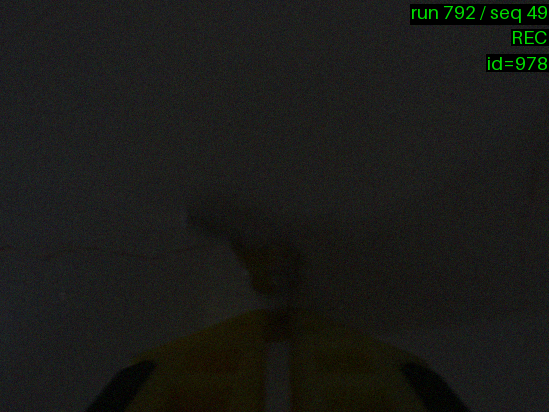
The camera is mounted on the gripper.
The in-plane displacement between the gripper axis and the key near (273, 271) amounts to 0 cm to the left and 2 cm up.
